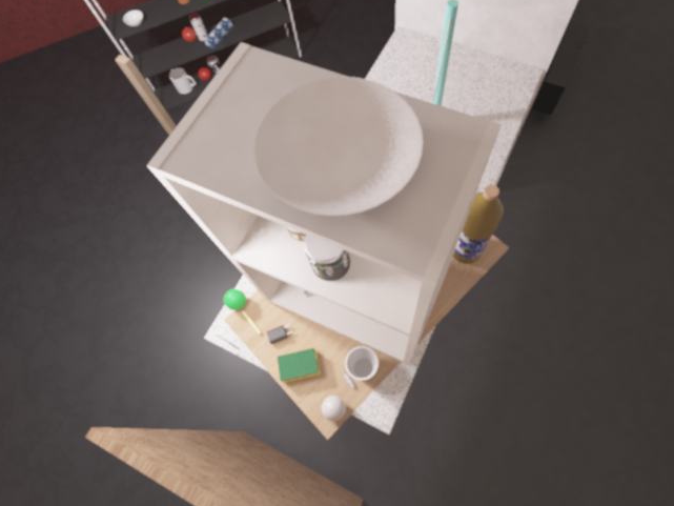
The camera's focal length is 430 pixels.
the plate located at 338,146 observed depth:
0.57 metres.
the spot at pixel 570,48 distance from the ball located at 333,408:
2.23 metres.
closest between the spot at pixel 454,448 and the ball located at 333,408:
The ball located at 333,408.
the spot at pixel 648,108 or the spot at pixel 378,332 nearer camera:
The spot at pixel 378,332.
viewer distance to the sponge located at 298,365:
1.06 metres.
camera-to-spot at pixel 570,48 distance:
2.17 metres.
farther from viewpoint the spot at pixel 451,105 vs the spot at pixel 299,366:
The spot at pixel 451,105.
distance between the plate located at 338,146 and the sponge located at 298,365:
0.65 metres.
